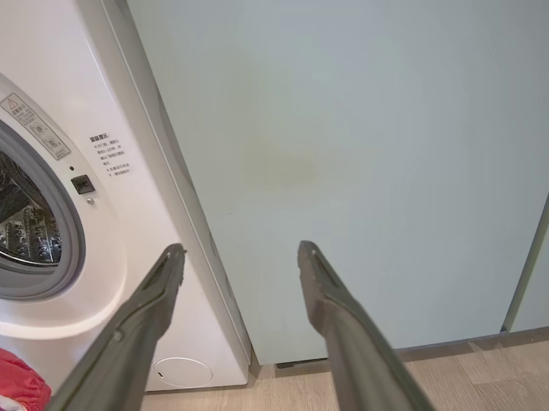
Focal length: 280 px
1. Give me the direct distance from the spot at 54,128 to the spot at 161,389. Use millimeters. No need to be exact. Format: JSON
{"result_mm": 527}
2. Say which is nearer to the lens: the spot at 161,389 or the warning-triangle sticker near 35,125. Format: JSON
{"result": "warning-triangle sticker near 35,125"}
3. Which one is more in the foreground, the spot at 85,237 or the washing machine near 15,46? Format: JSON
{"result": "washing machine near 15,46"}
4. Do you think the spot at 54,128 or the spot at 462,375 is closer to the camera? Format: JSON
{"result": "spot at 54,128"}
